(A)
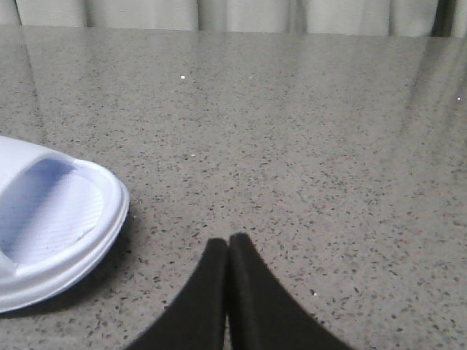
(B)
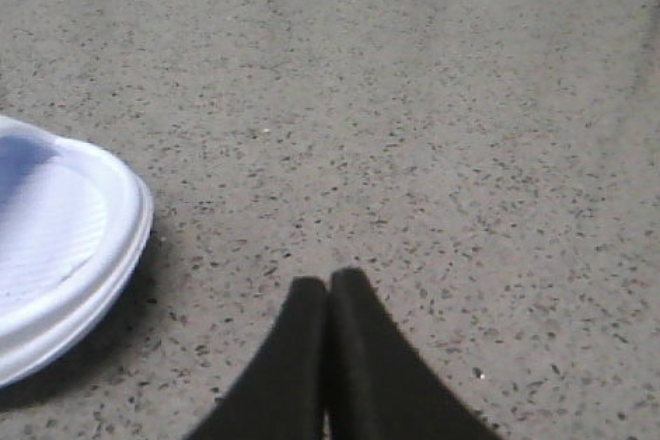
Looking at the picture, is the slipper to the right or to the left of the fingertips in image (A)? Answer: left
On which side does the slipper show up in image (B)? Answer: left
